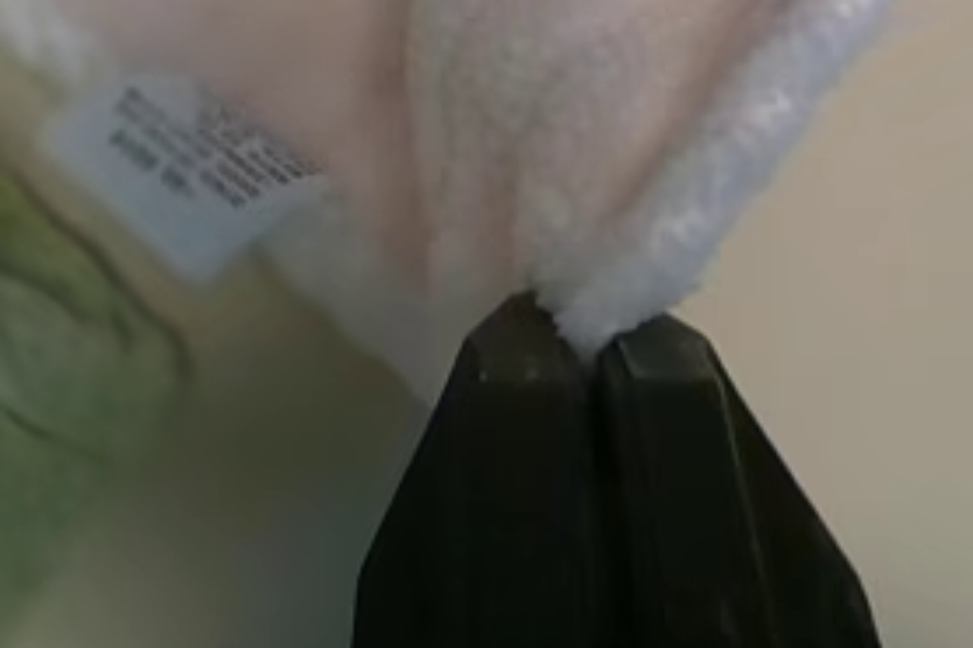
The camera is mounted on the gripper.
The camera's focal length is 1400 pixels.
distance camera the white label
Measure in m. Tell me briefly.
I'd estimate 0.168 metres.

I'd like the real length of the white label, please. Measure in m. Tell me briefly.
About 0.027 metres, I think.

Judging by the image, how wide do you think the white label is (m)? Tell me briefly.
Roughly 0.019 metres.

